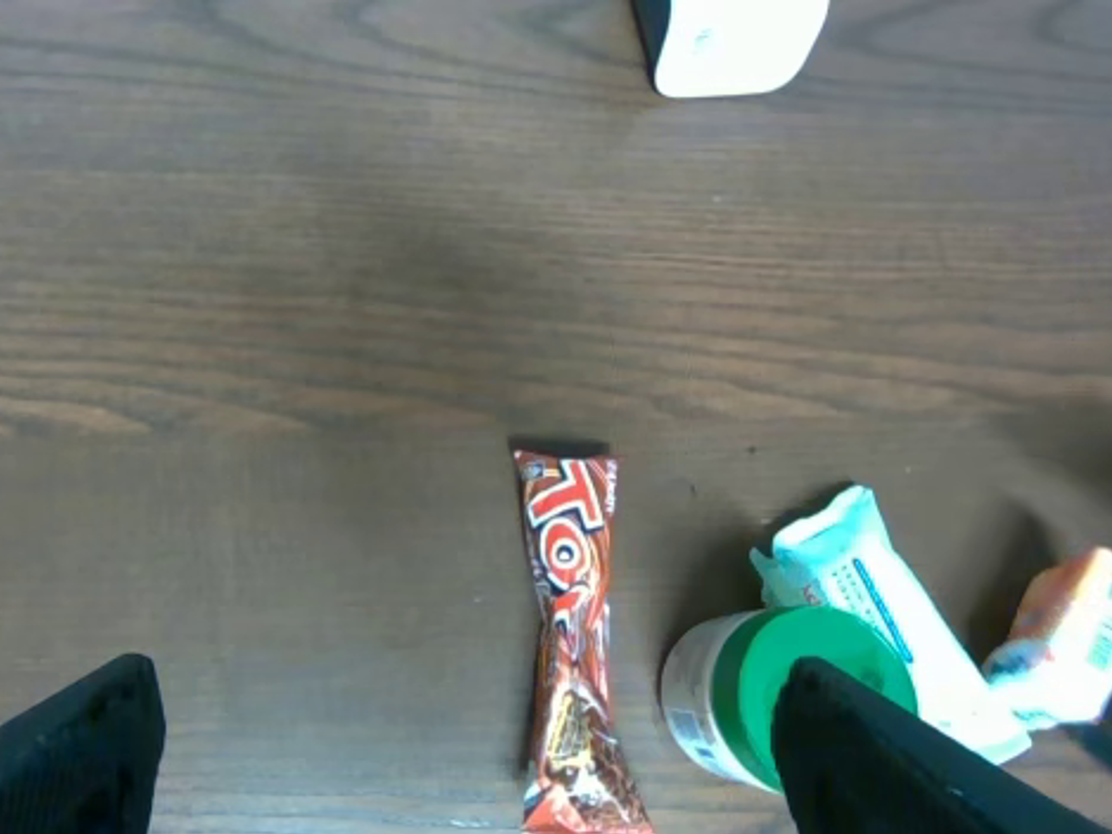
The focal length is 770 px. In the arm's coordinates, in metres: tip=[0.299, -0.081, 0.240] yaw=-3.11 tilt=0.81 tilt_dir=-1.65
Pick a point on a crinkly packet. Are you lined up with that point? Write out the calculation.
Crinkly packet: pixel (586, 816)
Where the gripper would land if it went straight down: (394, 701)
Error right in the image ≈ 0.074 m
Error up in the image ≈ -0.041 m
Image right, in the arm's axes = (cos(yaw), sin(yaw)) = (cos(-3.11), sin(-3.11)) = (-1.000, -0.032)
Image up, in the arm's axes = (-sin(yaw), cos(yaw)) = (0.032, -1.000)
Move = error right × image right + error up × image up = 0.074 × (-1.000, -0.032) + (-0.041) × (0.032, -1.000) = (-0.075, 0.039) m
Target = tip + move = (0.299, -0.081) + (-0.075, 0.039) = (0.224, -0.042) m
Distance to move = √((-0.075)² + 0.039²) = 0.085 m
Lined up (within 0.02 m)? 0.085 ≥ 0.02, so no
